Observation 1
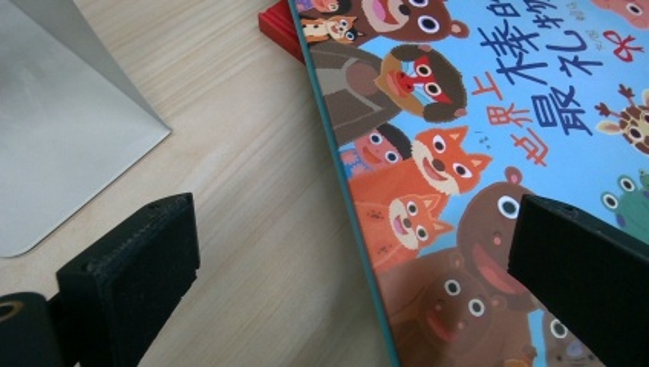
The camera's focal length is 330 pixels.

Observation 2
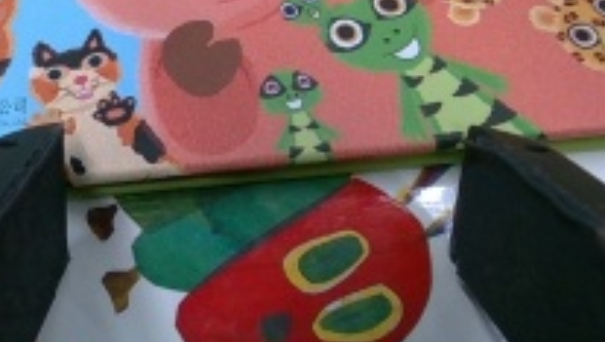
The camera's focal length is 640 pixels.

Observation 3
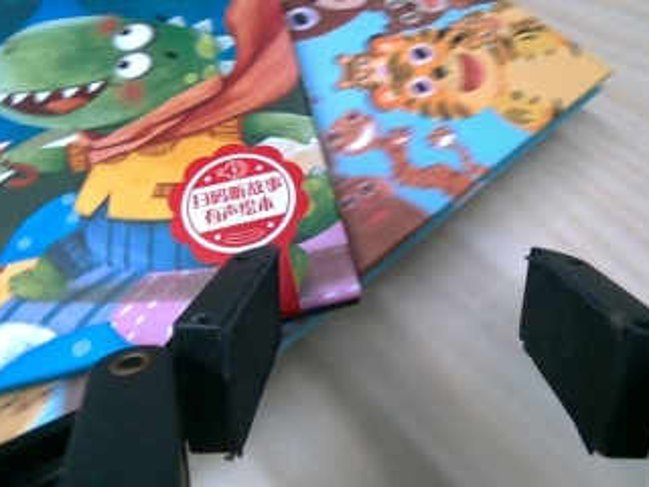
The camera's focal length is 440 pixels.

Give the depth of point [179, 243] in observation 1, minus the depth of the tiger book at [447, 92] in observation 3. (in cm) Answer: -6.2 centimetres
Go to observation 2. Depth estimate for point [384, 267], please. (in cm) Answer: around 10.8 centimetres
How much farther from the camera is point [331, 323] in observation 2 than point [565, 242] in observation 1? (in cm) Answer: 3.0 centimetres
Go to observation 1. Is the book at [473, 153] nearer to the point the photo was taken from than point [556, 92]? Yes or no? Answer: yes
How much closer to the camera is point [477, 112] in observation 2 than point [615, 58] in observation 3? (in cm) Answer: 8.0 centimetres
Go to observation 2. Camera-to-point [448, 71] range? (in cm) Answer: around 10.4 centimetres
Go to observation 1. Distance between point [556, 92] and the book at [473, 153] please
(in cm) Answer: around 6.2 centimetres
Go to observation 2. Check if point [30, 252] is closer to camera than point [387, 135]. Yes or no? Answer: yes
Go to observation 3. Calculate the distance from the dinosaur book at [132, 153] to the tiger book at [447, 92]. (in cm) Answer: around 9.7 centimetres
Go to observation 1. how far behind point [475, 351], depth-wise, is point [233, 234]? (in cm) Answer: around 5.6 centimetres
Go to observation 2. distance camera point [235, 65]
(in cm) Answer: around 9.8 centimetres
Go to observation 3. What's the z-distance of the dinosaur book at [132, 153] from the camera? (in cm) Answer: around 12.2 centimetres
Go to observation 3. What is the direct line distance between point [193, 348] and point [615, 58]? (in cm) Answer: around 20.9 centimetres
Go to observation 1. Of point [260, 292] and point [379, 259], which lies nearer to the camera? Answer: point [379, 259]
